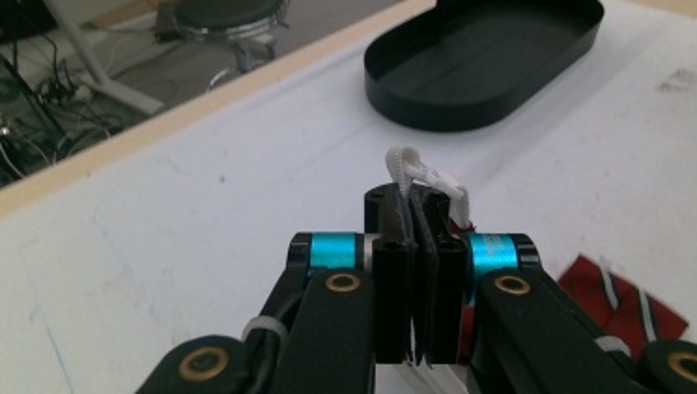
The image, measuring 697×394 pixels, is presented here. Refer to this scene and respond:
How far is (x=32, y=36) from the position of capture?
213.9cm

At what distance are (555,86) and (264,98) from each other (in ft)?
0.931

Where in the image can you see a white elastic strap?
(426, 176)

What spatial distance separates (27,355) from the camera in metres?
0.250

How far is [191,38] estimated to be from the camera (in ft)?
3.690

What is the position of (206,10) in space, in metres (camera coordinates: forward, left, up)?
(1.148, 0.396, 0.522)

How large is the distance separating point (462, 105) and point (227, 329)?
0.239 m

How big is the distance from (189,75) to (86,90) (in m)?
0.413

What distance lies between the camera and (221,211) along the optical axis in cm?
31.3

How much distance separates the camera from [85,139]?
1484 mm

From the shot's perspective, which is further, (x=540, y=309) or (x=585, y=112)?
(x=585, y=112)

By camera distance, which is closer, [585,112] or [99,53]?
[585,112]

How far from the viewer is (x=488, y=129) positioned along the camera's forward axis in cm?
34.5

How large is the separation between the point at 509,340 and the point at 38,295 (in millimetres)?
322

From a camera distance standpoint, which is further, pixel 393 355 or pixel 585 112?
pixel 585 112

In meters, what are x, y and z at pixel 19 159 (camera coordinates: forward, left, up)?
(1.358, 1.072, 0.122)

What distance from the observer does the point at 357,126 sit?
1.203ft

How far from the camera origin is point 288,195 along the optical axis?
318 millimetres
